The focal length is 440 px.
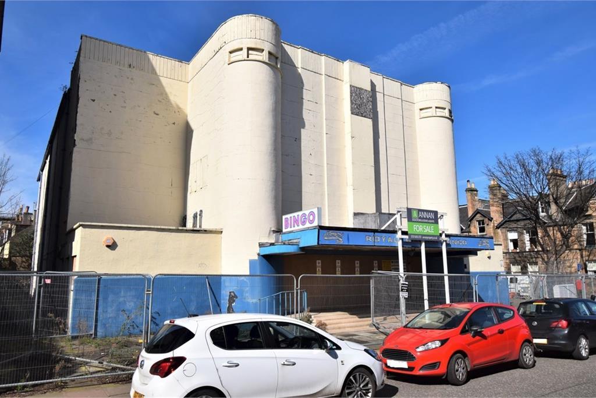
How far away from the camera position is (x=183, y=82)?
2508 cm

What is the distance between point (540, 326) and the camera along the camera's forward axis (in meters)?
11.5

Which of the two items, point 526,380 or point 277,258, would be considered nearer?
point 526,380

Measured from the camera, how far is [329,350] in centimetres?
687

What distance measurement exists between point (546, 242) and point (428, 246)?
18.5 m

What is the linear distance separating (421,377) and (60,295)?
7956 millimetres

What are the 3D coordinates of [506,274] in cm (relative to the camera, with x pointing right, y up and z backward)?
(786, -286, -1653)

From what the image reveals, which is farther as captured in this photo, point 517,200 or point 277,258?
point 517,200

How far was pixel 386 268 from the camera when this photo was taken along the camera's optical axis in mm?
23109

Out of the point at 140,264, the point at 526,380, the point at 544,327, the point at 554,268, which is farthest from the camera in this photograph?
the point at 554,268

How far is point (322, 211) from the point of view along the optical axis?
22.3 metres

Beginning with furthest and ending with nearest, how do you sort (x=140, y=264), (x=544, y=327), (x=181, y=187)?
(x=181, y=187) > (x=140, y=264) > (x=544, y=327)

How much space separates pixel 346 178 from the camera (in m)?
23.5

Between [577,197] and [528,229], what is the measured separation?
8.53m

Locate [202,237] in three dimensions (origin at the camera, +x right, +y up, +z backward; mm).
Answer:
(-4159, -1669, -19016)

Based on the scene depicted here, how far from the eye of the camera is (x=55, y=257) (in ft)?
75.9

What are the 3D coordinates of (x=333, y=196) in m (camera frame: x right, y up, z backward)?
(1.87, 0.15, -22.89)

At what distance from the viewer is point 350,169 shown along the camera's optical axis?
2331 centimetres

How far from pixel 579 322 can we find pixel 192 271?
45.1ft

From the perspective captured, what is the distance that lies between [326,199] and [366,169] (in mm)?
3043

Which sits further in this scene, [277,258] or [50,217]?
[50,217]

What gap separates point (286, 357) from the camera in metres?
6.42

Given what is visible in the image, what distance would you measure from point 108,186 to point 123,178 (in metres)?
0.82
